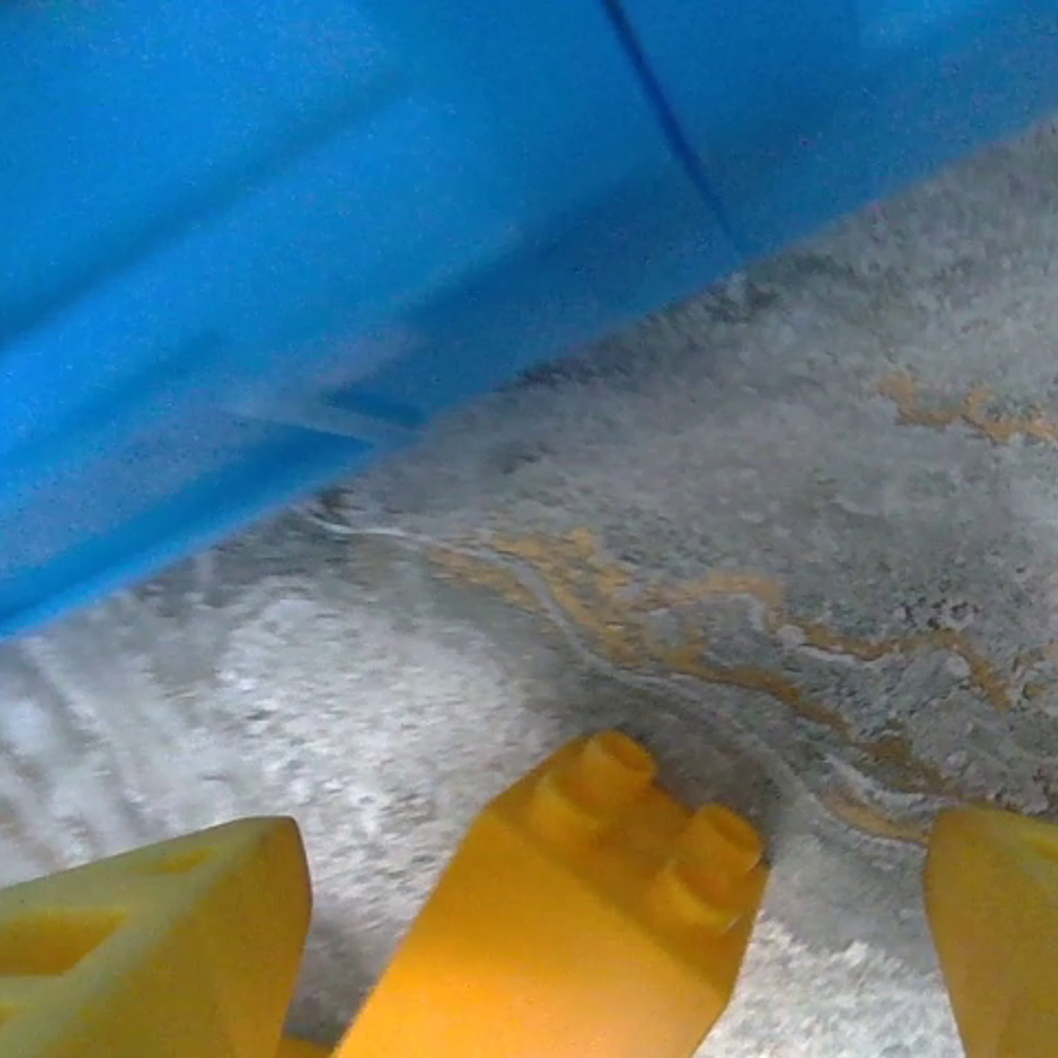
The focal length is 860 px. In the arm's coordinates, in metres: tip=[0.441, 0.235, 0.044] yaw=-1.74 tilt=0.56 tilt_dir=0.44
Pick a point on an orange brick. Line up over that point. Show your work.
Orange brick: pixel (565, 951)
Spot straight below the gripper: (618, 855)
Error right in the image ≈ -0.004 m
Error up in the image ≈ -0.009 m
Image right, in the arm's axes = (cos(yaw), sin(yaw)) = (cos(-1.74), sin(-1.74)) = (-0.168, -0.986)
Image up, in the arm's axes = (-sin(yaw), cos(yaw)) = (0.986, -0.168)
Move = error right × image right + error up × image up = -0.004 × (-0.168, -0.986) + (-0.009) × (0.986, -0.168) = (-0.008, 0.005) m
Goal = tip + move = (0.441, 0.235) + (-0.008, 0.005) = (0.433, 0.240) m
Distance to move = √((-0.008)² + 0.005²) = 0.009 m
Lined up to begin with (within 0.02 m)? 0.009 < 0.02, so yes
